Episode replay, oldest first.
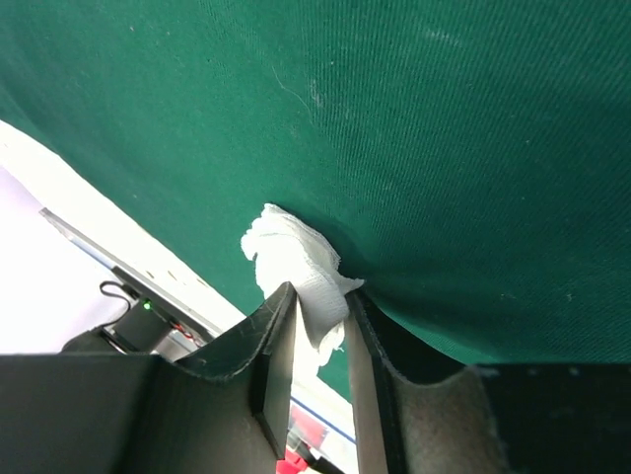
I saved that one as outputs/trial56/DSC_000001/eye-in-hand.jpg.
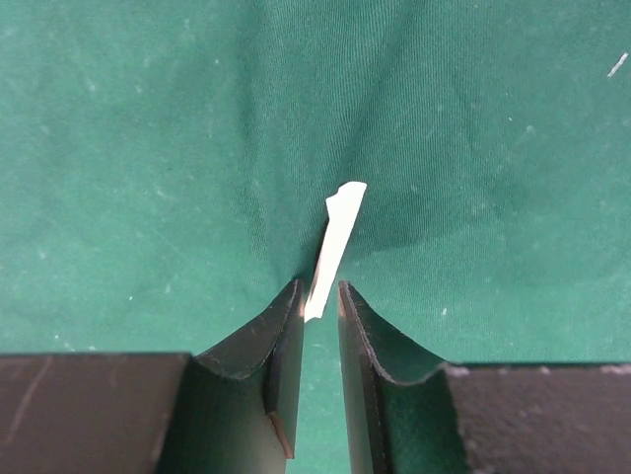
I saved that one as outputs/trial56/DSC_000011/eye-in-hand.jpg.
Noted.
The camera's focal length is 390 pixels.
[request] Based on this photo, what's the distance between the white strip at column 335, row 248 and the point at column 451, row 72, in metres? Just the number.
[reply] 0.077
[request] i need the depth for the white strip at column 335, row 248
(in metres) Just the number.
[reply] 0.161
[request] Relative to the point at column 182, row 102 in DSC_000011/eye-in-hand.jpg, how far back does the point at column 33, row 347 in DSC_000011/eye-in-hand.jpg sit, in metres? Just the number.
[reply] 0.084
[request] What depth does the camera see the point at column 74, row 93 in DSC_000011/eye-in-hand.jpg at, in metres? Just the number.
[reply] 0.128
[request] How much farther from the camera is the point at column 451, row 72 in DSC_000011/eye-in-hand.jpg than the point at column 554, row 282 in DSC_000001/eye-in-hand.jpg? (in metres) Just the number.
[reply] 0.035
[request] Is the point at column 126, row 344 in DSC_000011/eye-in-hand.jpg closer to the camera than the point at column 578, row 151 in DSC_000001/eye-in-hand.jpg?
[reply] No
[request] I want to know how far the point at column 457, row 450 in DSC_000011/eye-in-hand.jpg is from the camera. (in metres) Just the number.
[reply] 0.031
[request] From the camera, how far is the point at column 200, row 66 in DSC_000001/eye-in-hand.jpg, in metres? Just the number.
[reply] 0.102
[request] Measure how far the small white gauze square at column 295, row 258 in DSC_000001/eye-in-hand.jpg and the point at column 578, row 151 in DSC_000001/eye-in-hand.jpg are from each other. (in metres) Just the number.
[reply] 0.089
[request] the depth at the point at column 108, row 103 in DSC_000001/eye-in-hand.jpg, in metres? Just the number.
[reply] 0.157
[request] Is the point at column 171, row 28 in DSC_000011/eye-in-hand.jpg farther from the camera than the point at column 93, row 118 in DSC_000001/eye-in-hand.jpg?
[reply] No
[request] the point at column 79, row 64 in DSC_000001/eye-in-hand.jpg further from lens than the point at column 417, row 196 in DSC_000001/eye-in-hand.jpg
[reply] Yes
